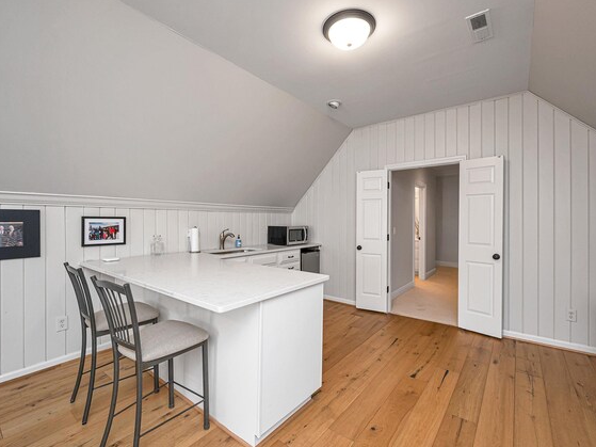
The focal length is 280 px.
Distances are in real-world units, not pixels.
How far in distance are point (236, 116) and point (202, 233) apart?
63.0 inches

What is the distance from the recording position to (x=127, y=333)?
1.62 meters

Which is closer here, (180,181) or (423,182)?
(180,181)

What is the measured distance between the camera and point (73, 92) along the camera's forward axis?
2.03 metres

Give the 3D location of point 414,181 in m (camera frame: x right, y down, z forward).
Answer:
(2.18, -0.78, 5.11)

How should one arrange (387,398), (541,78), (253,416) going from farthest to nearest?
(541,78), (387,398), (253,416)

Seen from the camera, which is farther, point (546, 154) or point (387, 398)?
point (546, 154)

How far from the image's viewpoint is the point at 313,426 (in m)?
1.74

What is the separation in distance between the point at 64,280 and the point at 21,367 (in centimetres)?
71

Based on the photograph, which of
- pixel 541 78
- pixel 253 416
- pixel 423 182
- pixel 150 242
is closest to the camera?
pixel 253 416

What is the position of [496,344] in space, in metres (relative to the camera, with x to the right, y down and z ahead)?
(2.07, 1.25, 2.81)

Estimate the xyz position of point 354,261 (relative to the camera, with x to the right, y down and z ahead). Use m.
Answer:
(0.86, 0.57, 4.19)

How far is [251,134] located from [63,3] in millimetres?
1746

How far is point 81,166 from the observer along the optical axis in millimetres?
2458

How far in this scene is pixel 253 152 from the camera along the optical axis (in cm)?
343

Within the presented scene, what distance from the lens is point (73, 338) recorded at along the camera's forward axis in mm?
2668

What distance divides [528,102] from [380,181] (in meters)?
1.75

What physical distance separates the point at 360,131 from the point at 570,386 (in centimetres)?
351

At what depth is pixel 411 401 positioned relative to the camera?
195 cm

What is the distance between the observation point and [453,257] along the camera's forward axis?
7347mm

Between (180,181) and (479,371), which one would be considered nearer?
(479,371)

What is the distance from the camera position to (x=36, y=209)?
97.2 inches

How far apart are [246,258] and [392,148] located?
243 centimetres
